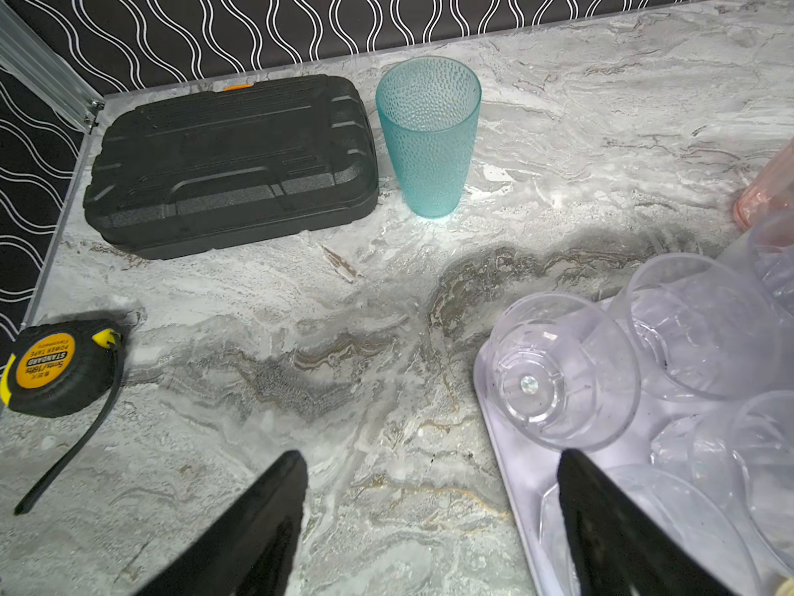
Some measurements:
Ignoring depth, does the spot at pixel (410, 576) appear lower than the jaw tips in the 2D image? yes
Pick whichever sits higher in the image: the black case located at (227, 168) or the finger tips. the black case located at (227, 168)
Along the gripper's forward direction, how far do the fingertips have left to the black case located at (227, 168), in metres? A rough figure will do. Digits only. 0.24
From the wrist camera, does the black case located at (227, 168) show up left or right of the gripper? left
